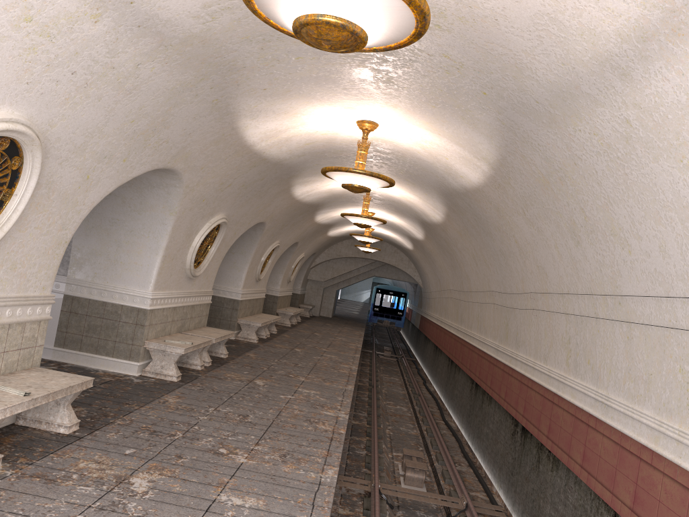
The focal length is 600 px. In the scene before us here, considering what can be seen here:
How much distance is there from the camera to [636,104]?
3.84 metres

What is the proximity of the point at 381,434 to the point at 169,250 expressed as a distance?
5.58 metres

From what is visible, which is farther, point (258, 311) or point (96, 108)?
point (258, 311)

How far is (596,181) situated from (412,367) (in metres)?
19.2

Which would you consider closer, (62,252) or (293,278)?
(62,252)

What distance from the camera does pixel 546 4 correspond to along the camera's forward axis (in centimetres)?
369

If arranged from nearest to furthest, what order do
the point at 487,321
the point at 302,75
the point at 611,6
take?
the point at 611,6, the point at 302,75, the point at 487,321

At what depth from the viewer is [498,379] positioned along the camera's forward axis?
10.4 metres

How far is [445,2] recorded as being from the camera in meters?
4.27

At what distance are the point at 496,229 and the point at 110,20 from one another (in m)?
6.53

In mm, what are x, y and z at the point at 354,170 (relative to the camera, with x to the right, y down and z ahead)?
(122, -1101, 7480)

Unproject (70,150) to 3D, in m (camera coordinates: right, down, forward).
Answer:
(-2.39, -0.94, 5.21)

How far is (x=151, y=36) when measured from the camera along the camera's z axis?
4617mm

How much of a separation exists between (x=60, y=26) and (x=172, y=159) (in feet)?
10.2

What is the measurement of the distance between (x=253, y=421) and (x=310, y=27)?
17.6ft

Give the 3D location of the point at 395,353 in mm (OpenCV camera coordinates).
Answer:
(2490, 4634, 29250)

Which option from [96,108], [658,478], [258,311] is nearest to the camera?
[658,478]

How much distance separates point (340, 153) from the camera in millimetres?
9932

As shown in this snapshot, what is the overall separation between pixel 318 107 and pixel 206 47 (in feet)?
7.93

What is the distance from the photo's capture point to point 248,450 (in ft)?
20.0

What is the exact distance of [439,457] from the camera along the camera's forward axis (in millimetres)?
10707

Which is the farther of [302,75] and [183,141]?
[183,141]

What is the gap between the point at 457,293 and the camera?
16.1 m
